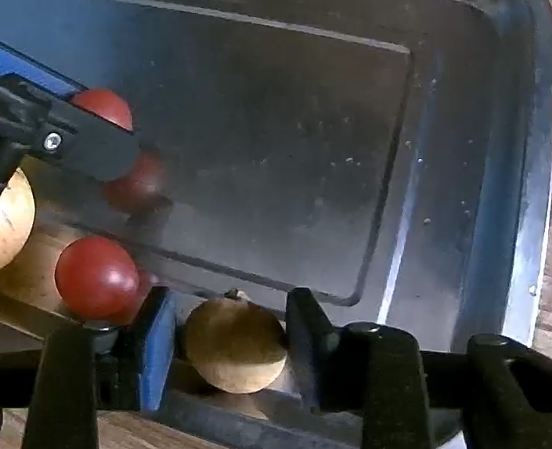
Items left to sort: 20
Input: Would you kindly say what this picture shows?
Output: It shows a black gripper positioned around a round tan object in a dark metal tray, with round red objects nearby.
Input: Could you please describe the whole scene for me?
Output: A dark, shiny metal tray with raised edges rests on what looks like a wooden surface. Round red items and round tan items sit toward its left and lower sides, and a black gripper's fingers are on either side of one tan item. Another dark mechanical part reaches in from the left, near one of the red items.
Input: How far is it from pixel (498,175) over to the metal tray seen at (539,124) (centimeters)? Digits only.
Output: 2.3
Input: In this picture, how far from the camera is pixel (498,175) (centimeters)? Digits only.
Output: 18.8
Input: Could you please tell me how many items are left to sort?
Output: 20 items
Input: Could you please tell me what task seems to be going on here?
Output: Picking up round objects from a tray
